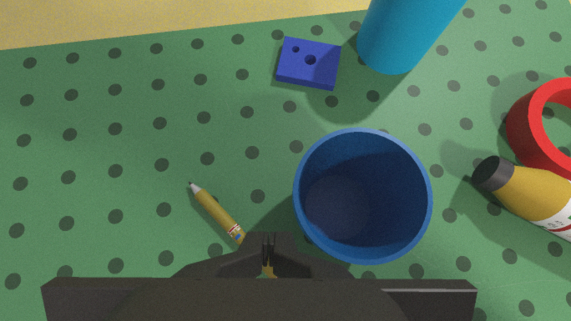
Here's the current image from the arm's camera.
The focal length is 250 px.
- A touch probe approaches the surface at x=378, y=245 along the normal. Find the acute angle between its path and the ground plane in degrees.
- 7°
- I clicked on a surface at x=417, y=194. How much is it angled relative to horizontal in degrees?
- 89°
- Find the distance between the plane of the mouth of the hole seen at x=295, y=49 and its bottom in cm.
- 0.5 cm
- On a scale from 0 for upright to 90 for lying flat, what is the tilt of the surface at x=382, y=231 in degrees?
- 12°
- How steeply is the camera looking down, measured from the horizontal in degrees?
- 72°
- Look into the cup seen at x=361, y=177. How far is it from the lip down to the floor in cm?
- 7.3 cm
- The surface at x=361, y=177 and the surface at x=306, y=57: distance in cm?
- 14.0 cm
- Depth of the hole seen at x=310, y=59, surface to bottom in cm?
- 0.9 cm
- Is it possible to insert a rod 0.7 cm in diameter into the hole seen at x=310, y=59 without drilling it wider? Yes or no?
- Yes
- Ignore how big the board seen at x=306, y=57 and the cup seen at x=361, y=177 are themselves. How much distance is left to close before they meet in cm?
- 8.5 cm
